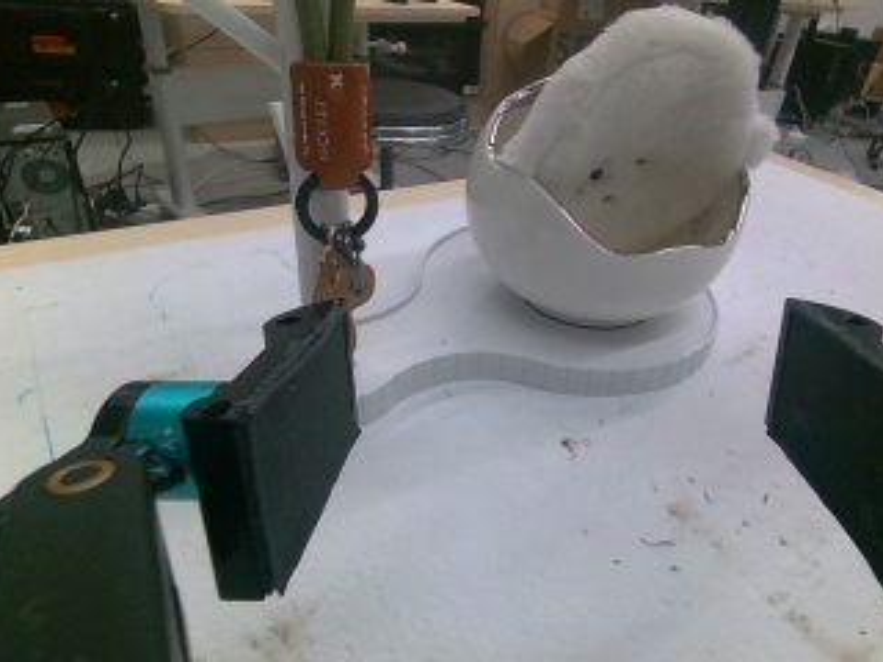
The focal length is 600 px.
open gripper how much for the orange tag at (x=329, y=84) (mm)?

I'd put it at 23 mm.

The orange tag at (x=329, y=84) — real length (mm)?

Maybe 39 mm.

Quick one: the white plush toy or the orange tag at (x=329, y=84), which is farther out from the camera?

Probably the white plush toy.

